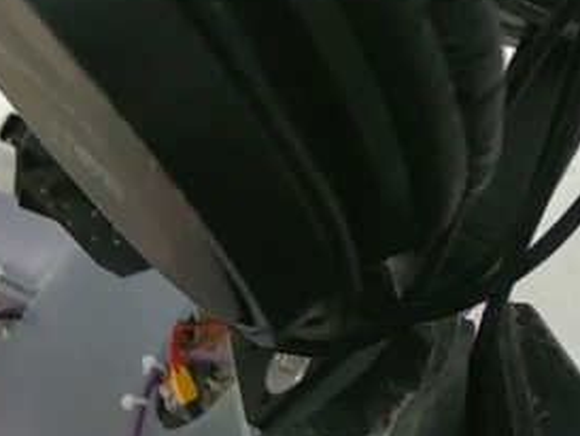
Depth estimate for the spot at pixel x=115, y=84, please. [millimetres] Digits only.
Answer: 87
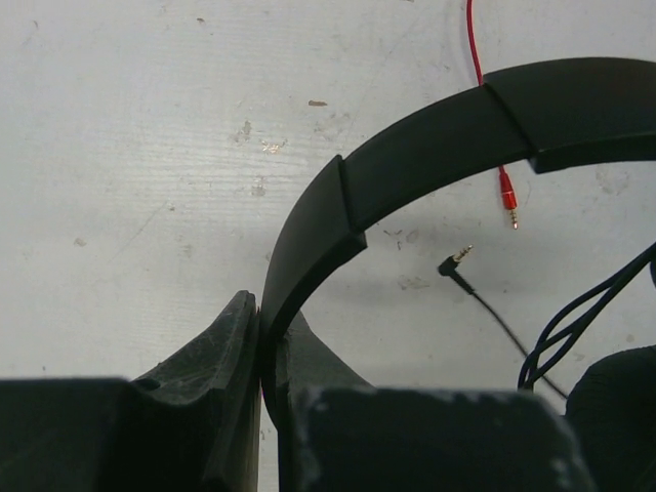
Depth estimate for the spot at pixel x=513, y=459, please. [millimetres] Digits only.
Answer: 31
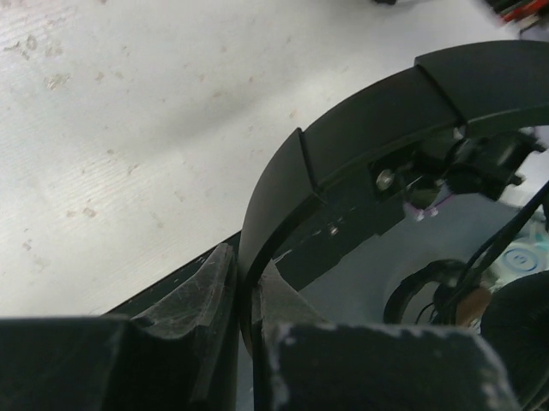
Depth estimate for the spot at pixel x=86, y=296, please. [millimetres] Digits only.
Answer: 378
